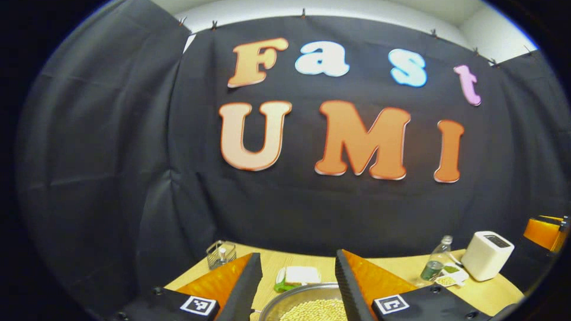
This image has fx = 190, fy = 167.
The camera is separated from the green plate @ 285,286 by 47.4 cm.
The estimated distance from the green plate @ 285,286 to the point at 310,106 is 74.8 cm.
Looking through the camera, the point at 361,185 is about 66.8 cm away.
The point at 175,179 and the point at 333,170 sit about 71.7 cm from each other.
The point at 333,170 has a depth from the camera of 70.2 cm.
